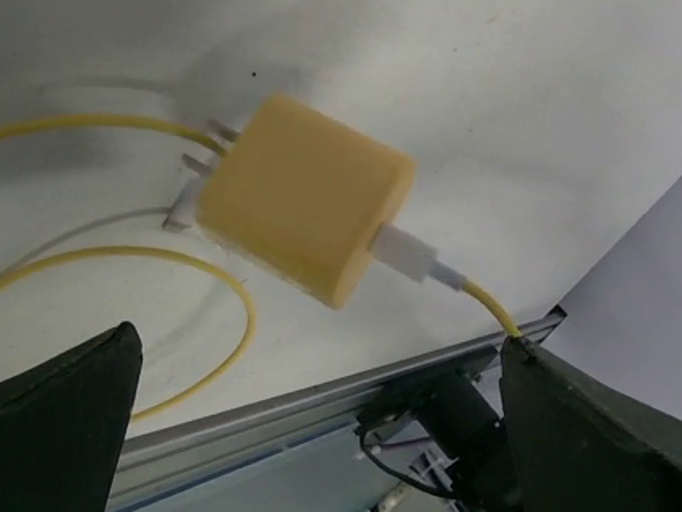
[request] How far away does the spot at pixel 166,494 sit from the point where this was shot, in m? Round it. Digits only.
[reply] 0.39
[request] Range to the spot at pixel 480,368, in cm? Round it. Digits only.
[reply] 66
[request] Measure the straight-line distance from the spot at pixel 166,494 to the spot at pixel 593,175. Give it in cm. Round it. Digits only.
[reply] 37
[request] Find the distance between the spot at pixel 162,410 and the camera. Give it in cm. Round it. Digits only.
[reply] 32
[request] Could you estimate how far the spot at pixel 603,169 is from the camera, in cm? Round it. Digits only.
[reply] 47
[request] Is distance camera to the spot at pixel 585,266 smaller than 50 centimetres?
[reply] No.
